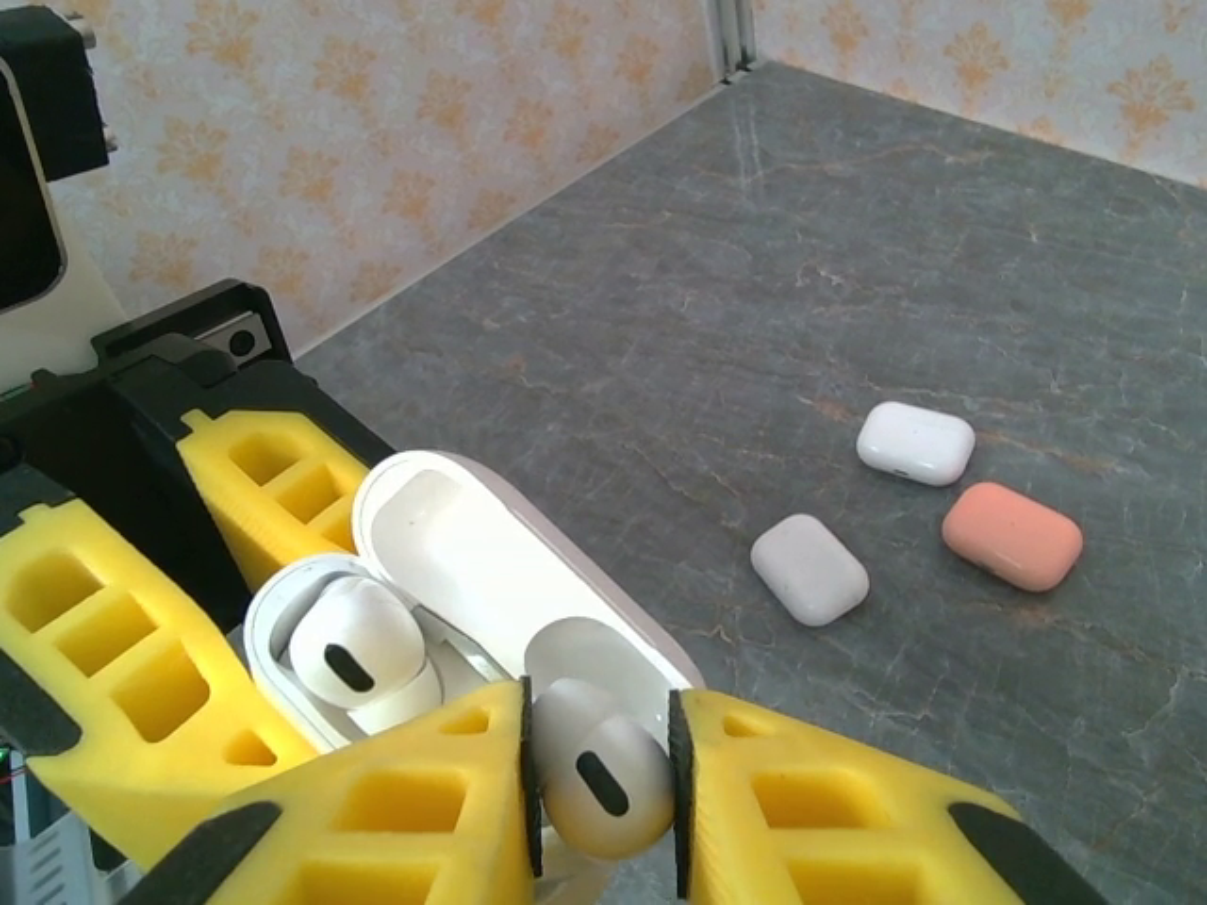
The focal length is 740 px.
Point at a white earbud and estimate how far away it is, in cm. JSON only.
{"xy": [359, 655], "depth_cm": 8.9}
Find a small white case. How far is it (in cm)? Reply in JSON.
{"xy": [908, 442], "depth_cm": 41.1}
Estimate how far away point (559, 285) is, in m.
0.62
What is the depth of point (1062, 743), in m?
0.32
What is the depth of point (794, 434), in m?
0.46
